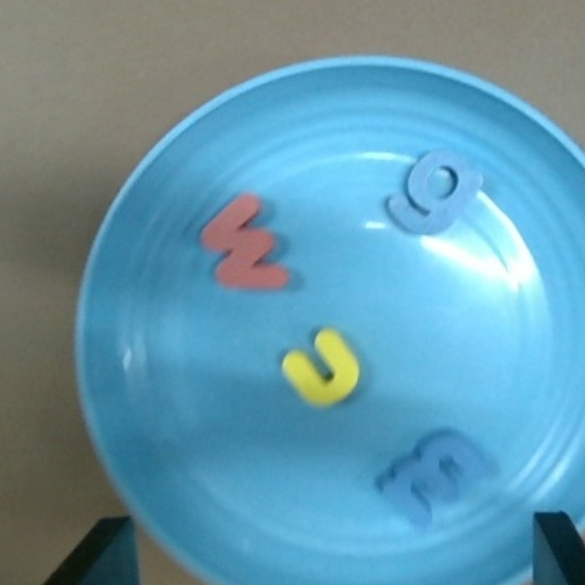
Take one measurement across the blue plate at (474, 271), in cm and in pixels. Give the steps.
Real size ≈ 19.5 cm
Opposite edges: (150, 530), (581, 150)
Size in the image = √((581 - 150)² + (530 - 150)²) = 575 px
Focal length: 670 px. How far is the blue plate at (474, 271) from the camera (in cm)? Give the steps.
Depth = focal length · real size / size in the image = 670 · 19.5 / 575 = 22.7 cm
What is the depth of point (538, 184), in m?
0.236
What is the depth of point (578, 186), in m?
0.228
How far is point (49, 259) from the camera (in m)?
0.247
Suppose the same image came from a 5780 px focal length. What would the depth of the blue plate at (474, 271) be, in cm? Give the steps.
Depth = focal length · real size / size in the image = 5780 · 19.5 / 575 = 196.0 cm
